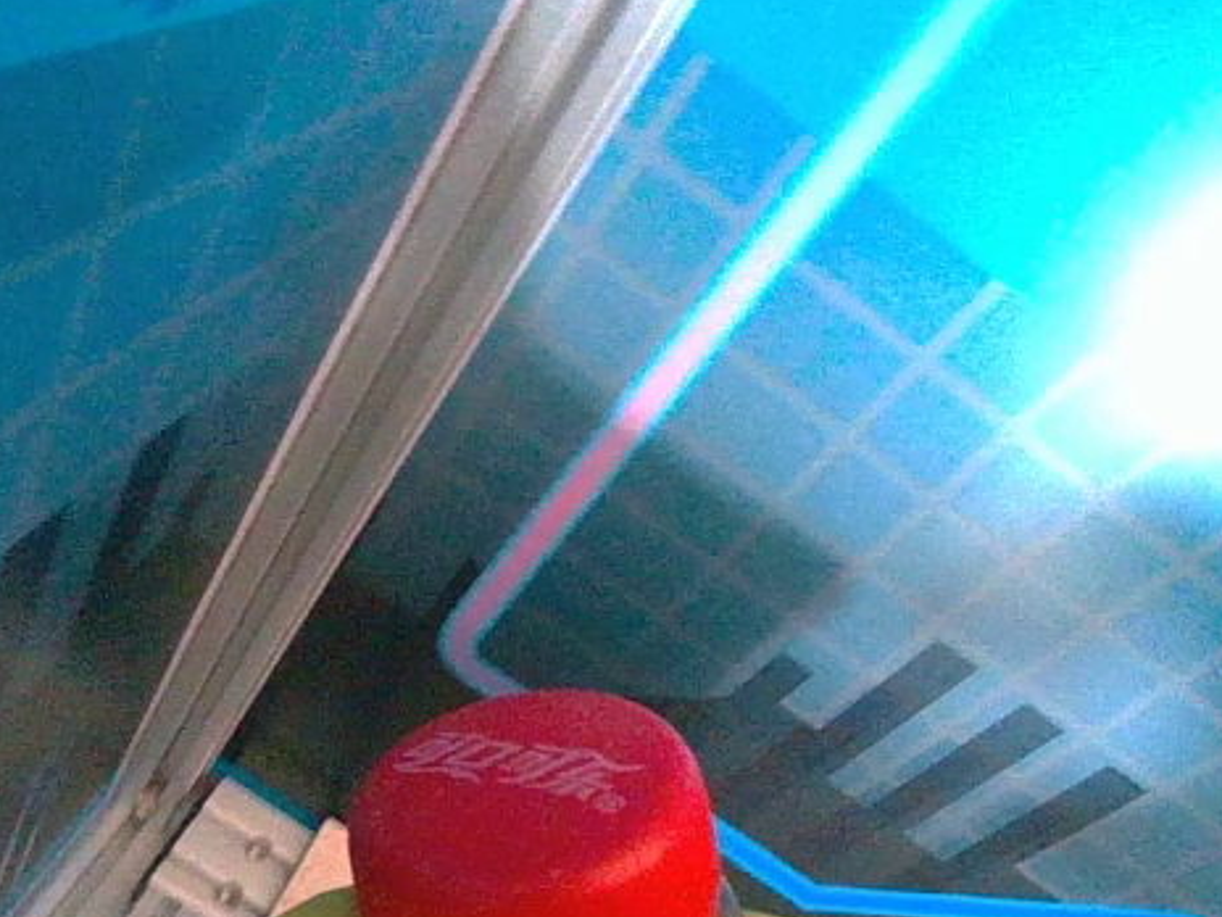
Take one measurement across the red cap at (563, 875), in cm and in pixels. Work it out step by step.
Physical span ≈ 2.8 cm
Edges: (362, 911), (717, 848)
Span in the image = √((717 − 362)² + (911 − 848)²) = 361 px
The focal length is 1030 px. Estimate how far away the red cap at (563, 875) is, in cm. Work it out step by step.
Depth = focal length × physical span ÷ span in the image = 1030 × 2.8 ÷ 361 = 8.0 cm
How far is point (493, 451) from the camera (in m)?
0.38
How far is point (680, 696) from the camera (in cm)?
42.7
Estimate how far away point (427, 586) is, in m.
0.43
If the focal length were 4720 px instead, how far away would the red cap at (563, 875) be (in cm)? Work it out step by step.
Depth = focal length × physical span ÷ span in the image = 4720 × 2.8 ÷ 361 = 36.6 cm
